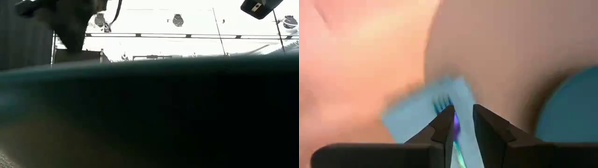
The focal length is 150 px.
The blue-handled fork located at (442, 103): how far in front of the fingers, along the direction the hand points? -> Approximately 3.0 inches.
Tell me the sideways distance I'd have to cover to line up with the blue-handled fork located at (442, 103). -> It's 0.8 inches left.
